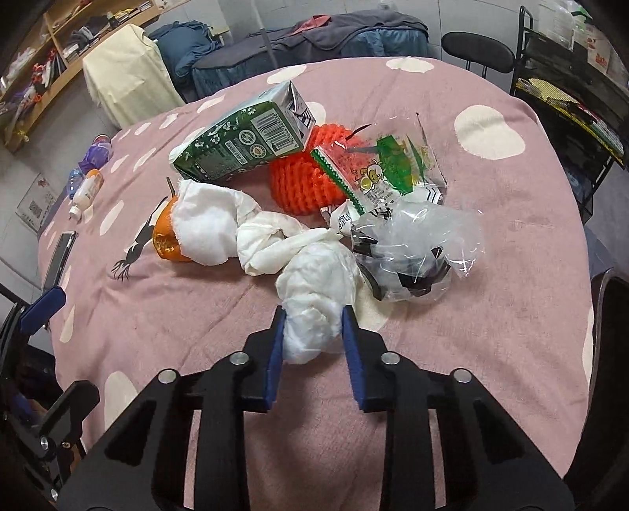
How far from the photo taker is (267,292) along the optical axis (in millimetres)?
158

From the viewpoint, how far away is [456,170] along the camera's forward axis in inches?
5.95

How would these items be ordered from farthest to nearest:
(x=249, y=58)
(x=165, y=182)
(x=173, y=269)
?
1. (x=249, y=58)
2. (x=165, y=182)
3. (x=173, y=269)

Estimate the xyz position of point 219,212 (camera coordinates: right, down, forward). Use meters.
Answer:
(-0.063, -0.027, 0.149)

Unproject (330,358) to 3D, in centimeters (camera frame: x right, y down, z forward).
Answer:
(0.8, 5.6, 12.1)

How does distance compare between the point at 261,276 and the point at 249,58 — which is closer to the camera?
the point at 261,276

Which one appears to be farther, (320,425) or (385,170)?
(385,170)

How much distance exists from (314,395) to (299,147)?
14.9 centimetres

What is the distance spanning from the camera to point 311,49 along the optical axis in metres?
0.542

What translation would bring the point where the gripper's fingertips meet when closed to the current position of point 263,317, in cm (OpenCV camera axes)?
(-3.3, 0.2, 1.5)

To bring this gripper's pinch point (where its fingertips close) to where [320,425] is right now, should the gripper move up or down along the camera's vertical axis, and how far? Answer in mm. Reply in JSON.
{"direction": "down", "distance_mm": 42}

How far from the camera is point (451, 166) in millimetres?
154

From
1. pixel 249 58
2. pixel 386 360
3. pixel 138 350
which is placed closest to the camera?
pixel 386 360

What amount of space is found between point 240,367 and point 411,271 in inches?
3.40

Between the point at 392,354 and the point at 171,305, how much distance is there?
145 mm

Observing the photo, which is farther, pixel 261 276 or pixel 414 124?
pixel 261 276

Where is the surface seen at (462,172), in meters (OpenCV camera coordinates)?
(0.108, -0.061, 0.148)

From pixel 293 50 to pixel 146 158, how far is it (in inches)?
21.72

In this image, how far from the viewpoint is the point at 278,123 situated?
0.448 ft

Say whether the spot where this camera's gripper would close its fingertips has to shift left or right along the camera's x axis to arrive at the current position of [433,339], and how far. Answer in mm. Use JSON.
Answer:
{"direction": "right", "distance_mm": 58}

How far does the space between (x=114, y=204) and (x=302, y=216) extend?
36.5 cm

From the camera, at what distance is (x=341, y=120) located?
20.9 centimetres

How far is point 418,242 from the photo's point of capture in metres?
0.111

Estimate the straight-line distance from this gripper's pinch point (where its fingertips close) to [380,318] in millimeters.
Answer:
37

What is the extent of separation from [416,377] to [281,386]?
0.072 metres

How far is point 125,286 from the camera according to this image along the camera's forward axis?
0.168 meters

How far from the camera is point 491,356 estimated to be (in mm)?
84
